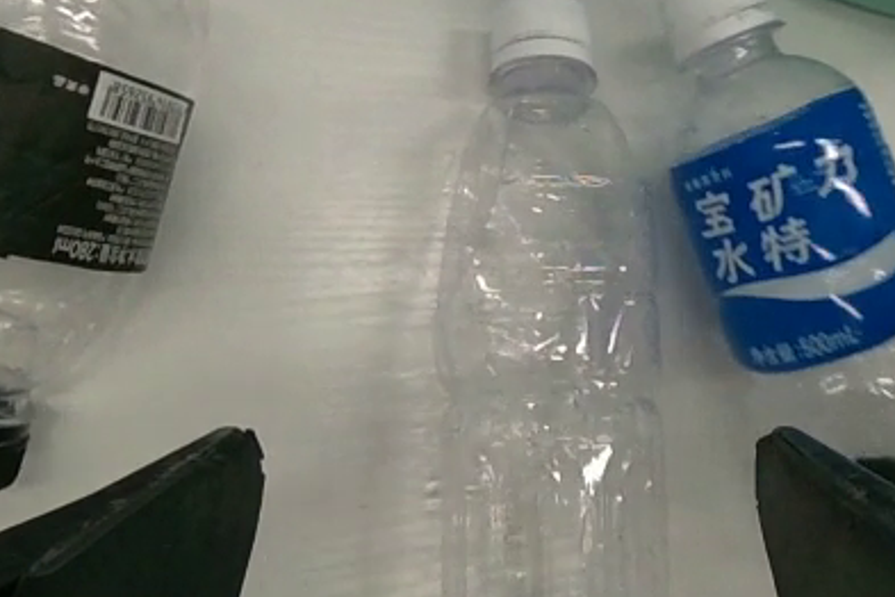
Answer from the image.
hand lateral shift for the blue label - Right by 0.08 meters.
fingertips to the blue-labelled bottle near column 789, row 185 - 0.13 meters.
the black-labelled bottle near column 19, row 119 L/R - Left.
